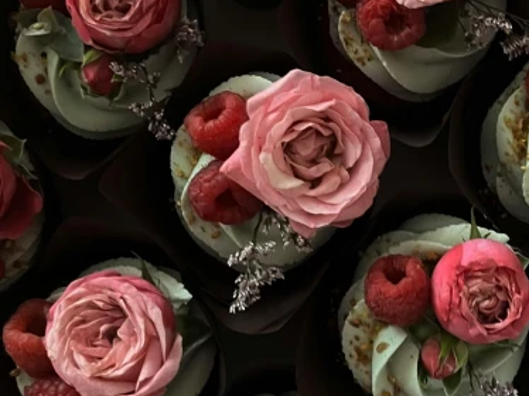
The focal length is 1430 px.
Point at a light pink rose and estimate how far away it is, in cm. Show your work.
Position in the image: (310, 152)
Edges: (258, 94), (364, 212)
Size in the image = sqrt((364 - 258)^2 + (212 - 94)^2) = 159 px
Actual size ≈ 4.8 cm
Distance = focal length * actual size / size in the image = 1430 * 4.8 / 159 = 43.2 cm
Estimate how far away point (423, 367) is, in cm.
46.6
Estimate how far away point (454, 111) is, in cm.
49.4
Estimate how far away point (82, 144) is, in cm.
50.0
